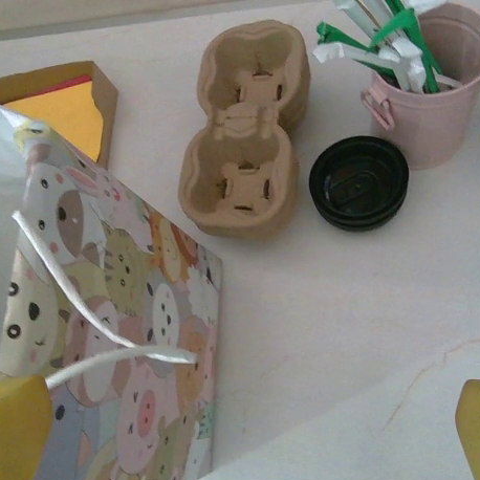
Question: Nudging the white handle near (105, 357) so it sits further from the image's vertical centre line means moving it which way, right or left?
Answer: left

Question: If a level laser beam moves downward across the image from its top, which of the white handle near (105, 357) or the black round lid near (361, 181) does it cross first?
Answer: the black round lid

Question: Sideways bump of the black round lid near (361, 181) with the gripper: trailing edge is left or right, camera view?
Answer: left

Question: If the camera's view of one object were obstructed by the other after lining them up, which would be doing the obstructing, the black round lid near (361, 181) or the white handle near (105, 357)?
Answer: the white handle

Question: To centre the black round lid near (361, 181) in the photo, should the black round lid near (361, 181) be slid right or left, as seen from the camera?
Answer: left

